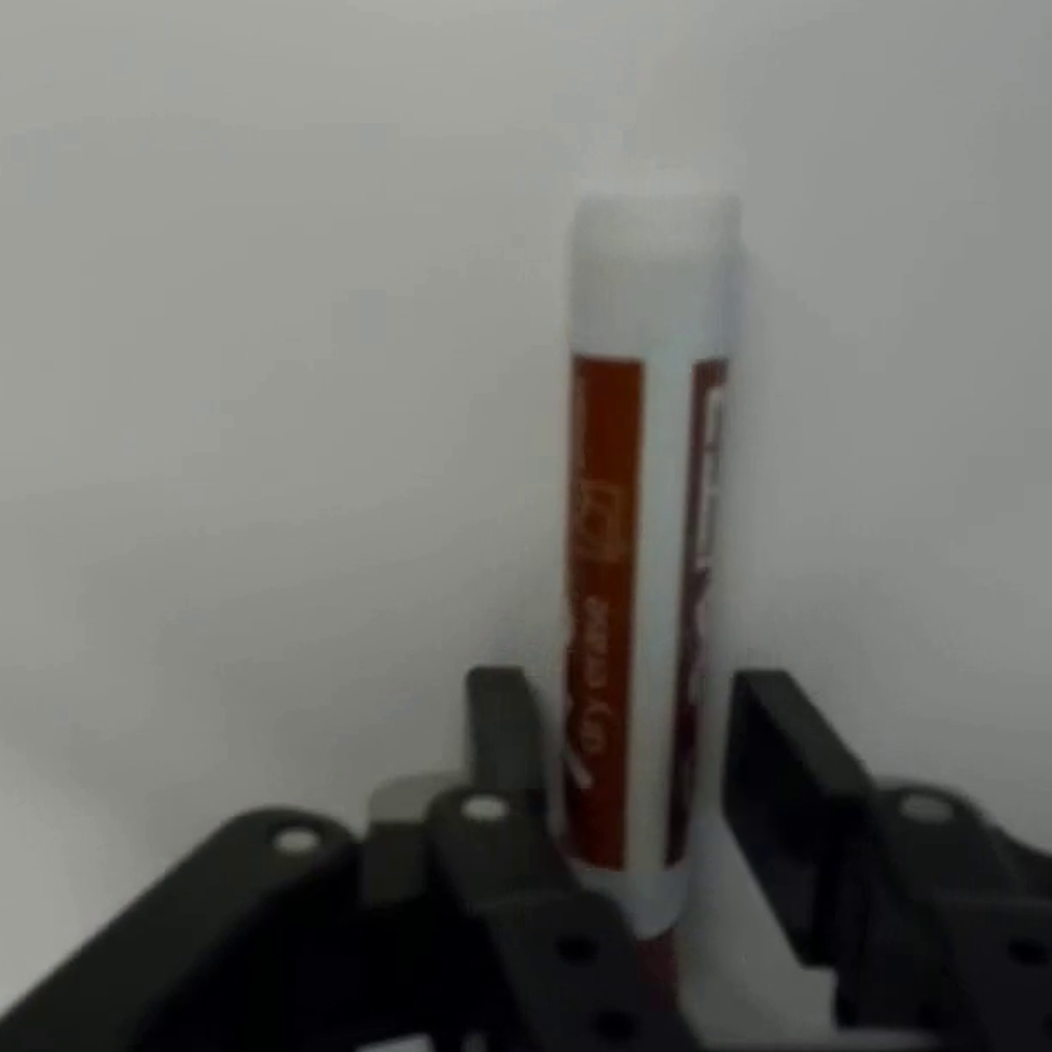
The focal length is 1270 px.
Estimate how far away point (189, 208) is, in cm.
15.7
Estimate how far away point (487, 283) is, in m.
0.156
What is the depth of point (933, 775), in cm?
17.0
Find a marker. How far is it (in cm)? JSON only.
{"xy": [655, 503], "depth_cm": 14.9}
